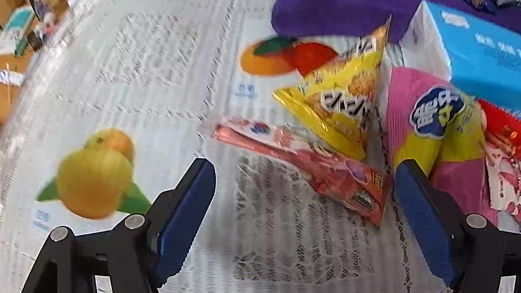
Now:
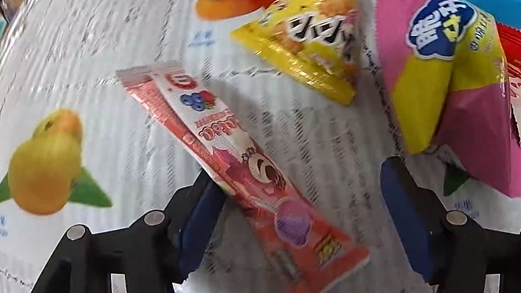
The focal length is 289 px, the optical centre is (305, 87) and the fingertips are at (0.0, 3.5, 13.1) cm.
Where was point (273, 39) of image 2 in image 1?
[307, 104]
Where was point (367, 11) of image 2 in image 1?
[383, 83]
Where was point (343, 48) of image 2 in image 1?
[362, 120]
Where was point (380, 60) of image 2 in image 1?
[387, 129]
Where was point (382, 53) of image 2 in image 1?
[390, 125]
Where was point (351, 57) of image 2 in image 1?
[366, 127]
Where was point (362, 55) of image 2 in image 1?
[375, 122]
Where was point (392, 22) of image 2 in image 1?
[401, 102]
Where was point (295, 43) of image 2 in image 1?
[325, 111]
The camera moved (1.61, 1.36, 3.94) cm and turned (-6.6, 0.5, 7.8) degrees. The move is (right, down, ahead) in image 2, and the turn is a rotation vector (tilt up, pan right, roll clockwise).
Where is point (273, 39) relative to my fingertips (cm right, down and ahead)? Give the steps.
In image 1: (307, 104)
Lens distortion: small
Without the rotation = (307, 104) rotated by (6.6, -0.5, -7.8) degrees = (305, 71)
Parallax in x = 305 − 273 = 32 px
Pixels from centre = 305 − 305 = 0 px
Depth = (focal length × move right − pixels from centre × move ahead) ÷ parallax = (289 × 1.61 − 0 × 3.94) ÷ 32 = (465.29 − 0) ÷ 32 = 465.29 ÷ 32 = 14.5 cm
Right of the camera = (x − centre x) × depth ÷ focal length = (273 − 305) × 14.5 ÷ 289 = -1.6 cm
Down from the camera = (y − centre y) × depth ÷ focal length = (39 − 87) × 14.5 ÷ 289 = -2.4 cm
Offset = (right, down, depth) − fingertips = (-1.6, -2.4, 14.5) − (0.0, 3.5, 13.1) = (-1.6, -5.9, 1.4) cm
Between the fingers? no
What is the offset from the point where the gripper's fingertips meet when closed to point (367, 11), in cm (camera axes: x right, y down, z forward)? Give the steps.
In image 1: (383, 83)
Lens distortion: too large to triangulate
Depth by eye ≈ 19.1 cm
Right of the camera ≈ 4.3 cm
Down from the camera ≈ -5.2 cm
Offset = (right, down, depth) − fingertips = (4.3, -5.2, 19.1) − (0.0, 3.5, 13.1) = (4.3, -8.7, 6.0) cm
Between the fingers? no
